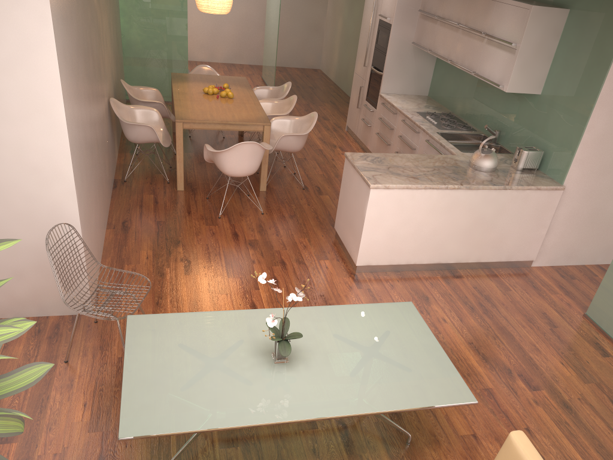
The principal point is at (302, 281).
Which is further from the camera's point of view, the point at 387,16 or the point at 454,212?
the point at 387,16

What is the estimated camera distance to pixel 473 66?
5575 mm

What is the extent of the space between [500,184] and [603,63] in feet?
4.08

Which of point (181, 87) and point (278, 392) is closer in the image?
point (278, 392)

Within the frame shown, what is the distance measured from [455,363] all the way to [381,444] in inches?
41.5

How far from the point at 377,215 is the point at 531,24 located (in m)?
2.23

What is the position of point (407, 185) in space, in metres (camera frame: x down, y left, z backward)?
(-0.81, -0.90, -4.51)

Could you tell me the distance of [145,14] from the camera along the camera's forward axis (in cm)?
802

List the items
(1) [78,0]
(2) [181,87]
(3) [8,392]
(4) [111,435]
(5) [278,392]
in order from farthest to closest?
1. (2) [181,87]
2. (1) [78,0]
3. (4) [111,435]
4. (5) [278,392]
5. (3) [8,392]

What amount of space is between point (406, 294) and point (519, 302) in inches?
41.5

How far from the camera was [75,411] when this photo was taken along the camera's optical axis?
10.6ft

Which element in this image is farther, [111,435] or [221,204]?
[221,204]

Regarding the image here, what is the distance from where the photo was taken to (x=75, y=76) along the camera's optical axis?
3624mm

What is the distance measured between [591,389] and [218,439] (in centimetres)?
277

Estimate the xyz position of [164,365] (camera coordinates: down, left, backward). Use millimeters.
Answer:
(455, 748, -2855)

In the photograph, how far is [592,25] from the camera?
4502 millimetres

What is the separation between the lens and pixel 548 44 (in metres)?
4.88

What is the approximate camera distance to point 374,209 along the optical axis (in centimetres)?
458

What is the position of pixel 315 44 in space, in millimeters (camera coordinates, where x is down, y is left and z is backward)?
(-5375, -302, -12004)

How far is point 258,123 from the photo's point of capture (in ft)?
19.0

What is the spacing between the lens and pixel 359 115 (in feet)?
26.1

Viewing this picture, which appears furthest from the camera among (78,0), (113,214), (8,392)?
(113,214)

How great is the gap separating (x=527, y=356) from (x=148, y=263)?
3282 mm
